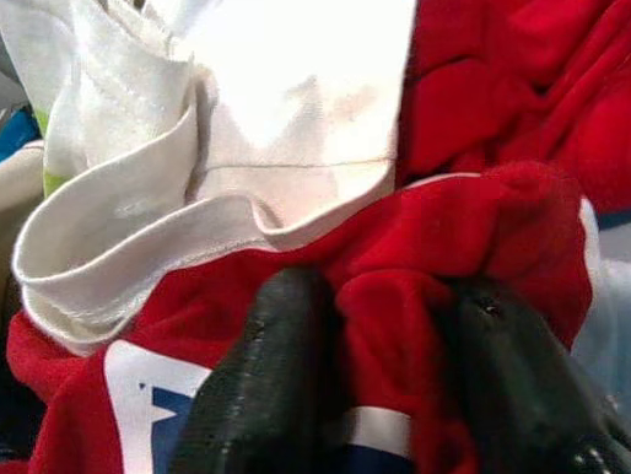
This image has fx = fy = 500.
(1) What depth would a depth sensor at the camera report for point (55, 22)? Report lengths in meters.
Solution: 0.165 meters
(2) Estimate the camera's range to point (109, 167). Report lengths in meters.
Solution: 0.129 meters
(3) If you measured straight from point (334, 53) to point (363, 167) with a ruler, what would you get? Report lengths in meters.
Solution: 0.036 meters
(4) Please tell me whether point (565, 116) or point (92, 378) is farther from the camera.
Solution: point (565, 116)
